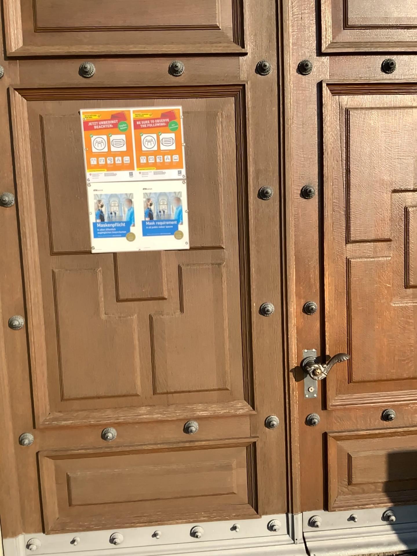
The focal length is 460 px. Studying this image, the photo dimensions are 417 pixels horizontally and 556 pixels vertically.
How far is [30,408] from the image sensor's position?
2051mm

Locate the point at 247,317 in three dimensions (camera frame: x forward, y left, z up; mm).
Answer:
(2088, -180, -203)

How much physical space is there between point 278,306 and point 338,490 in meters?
0.94

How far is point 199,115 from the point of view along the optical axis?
1984mm

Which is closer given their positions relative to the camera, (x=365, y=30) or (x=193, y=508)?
(x=365, y=30)

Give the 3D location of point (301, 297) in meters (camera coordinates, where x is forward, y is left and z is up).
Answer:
(2.09, -0.42, -0.12)

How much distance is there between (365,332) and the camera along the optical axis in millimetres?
2133

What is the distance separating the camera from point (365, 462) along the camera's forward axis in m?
2.20

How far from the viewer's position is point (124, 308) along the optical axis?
80.8 inches

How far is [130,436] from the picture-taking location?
6.91 feet

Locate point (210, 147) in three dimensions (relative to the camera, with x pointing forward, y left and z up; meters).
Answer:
(2.00, -0.01, 0.53)

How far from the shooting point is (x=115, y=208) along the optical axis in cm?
200

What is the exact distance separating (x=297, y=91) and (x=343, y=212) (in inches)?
22.1

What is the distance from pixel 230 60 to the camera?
6.45 feet

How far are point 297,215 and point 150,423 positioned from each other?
115cm

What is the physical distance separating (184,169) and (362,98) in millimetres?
838

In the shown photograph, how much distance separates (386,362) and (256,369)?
0.61 m

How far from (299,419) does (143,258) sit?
3.37 feet

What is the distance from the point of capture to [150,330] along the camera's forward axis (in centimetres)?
208

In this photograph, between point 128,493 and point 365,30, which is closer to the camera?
point 365,30

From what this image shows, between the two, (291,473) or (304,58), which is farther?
(291,473)
